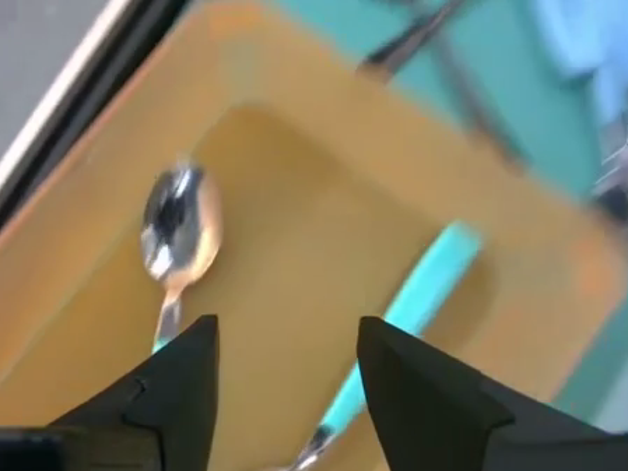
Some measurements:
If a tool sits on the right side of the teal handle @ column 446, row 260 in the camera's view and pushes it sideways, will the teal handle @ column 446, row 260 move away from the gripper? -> No
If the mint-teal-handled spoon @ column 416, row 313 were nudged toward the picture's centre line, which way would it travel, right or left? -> Left
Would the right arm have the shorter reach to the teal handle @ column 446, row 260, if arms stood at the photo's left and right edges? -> Yes
